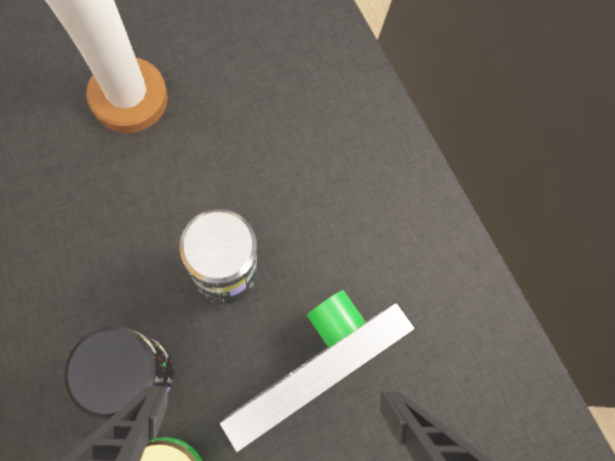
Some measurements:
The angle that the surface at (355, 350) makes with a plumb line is 90 degrees.
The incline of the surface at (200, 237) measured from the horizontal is 0 degrees.
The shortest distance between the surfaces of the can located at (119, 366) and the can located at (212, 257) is 0.066 m.
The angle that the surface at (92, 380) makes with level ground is 0 degrees.
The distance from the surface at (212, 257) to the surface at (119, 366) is 0.117 m.
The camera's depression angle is 72 degrees.
